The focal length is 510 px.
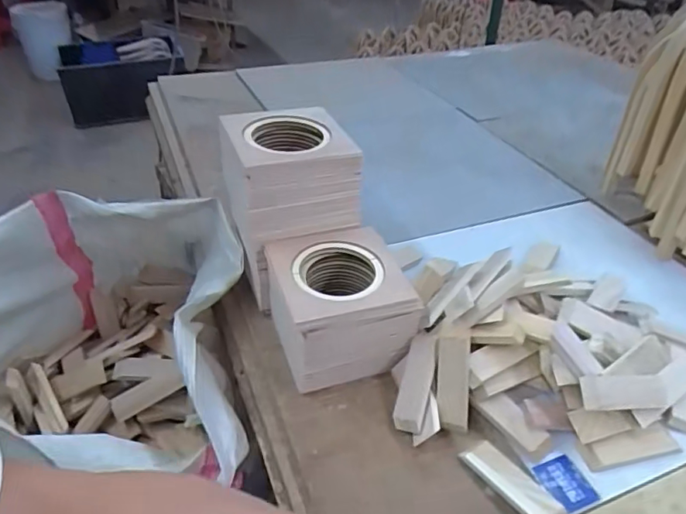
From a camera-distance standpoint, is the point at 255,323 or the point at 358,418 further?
the point at 255,323

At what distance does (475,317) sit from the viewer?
1.738ft

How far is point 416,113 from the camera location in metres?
1.151

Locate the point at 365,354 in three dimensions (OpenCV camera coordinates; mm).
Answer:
(23, 98, 520)

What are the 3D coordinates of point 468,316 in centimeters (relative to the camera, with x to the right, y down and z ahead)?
(12.9, 6.2, 52.9)

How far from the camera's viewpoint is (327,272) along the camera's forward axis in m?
0.573

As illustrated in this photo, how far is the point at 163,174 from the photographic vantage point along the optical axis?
41.20 inches

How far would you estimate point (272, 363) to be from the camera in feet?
1.885

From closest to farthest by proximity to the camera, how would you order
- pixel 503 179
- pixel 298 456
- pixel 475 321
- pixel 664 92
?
1. pixel 298 456
2. pixel 475 321
3. pixel 664 92
4. pixel 503 179

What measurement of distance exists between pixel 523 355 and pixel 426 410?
11.5 centimetres

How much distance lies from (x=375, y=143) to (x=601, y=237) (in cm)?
50.6

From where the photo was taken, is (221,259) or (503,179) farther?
(503,179)

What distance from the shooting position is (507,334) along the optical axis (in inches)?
19.75

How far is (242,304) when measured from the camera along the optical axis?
0.644 meters

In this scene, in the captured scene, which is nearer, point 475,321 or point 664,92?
point 475,321

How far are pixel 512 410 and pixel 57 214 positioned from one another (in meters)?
0.546

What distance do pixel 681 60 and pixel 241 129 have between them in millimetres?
581

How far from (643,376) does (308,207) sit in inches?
14.51

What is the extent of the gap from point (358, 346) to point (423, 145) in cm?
65.8

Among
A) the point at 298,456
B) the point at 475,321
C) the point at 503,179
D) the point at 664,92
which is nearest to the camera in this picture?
the point at 298,456

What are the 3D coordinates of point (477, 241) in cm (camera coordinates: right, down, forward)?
(20.1, -2.3, 76.8)

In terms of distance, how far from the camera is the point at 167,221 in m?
0.660

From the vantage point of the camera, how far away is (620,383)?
474 mm
